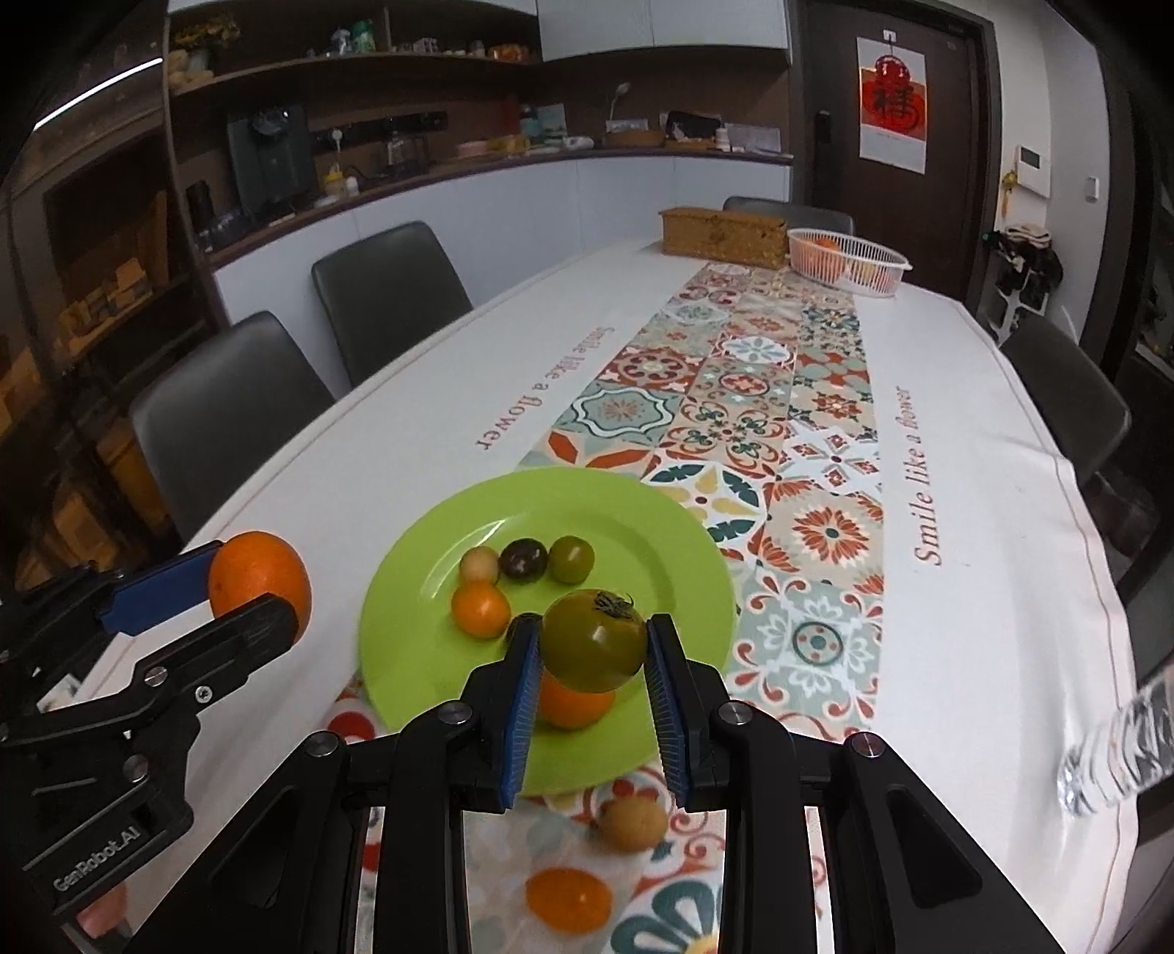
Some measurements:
ok so the green plate at (654, 555) and the wicker box at (698, 233), which one is further away from the camera in this shot
the wicker box
Find the depth of the orange fruit at (254, 564).
10.7 cm
Judging by the image, how wide do you think the green tomato at (593, 641) is?
2.7 cm
Please report the distance between the lens and the green tomato at (593, 641).
10.6 cm
